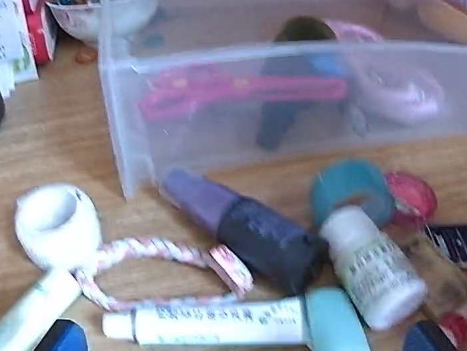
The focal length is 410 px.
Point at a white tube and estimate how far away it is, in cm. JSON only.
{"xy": [205, 317], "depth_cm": 15.1}
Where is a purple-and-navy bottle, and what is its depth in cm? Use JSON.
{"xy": [245, 224], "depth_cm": 16.9}
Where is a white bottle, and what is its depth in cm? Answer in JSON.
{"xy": [375, 264], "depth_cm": 15.5}
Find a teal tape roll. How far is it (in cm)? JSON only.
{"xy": [352, 194], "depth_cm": 17.5}
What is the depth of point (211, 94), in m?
0.181
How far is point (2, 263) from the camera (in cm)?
17.6
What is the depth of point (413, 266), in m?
0.170
